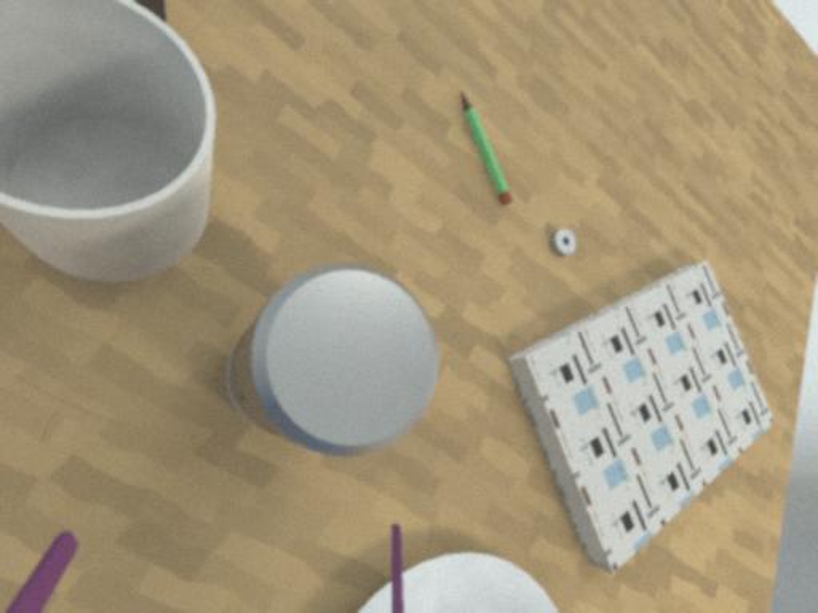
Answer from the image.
<question>With a tolerance of 3.9 centimeters, is the gripper pointed at the surface at 235,195?</question>
<answer>No.</answer>
<question>With a tolerance of 4.3 centimeters, is the gripper pointed at the can?</question>
<answer>Yes.</answer>
<question>With a tolerance of 4.5 centimeters, is the gripper pointed at the pencil?</question>
<answer>No.</answer>
<question>Work out how far left or right the surface at 349,37 is from the claw. (Unit: centimetres) Positive means right.</question>
<answer>0.8</answer>
<question>Moving forward 20 centimeters along where it's aimed, does the hand stay short of the pencil?</question>
<answer>Yes.</answer>
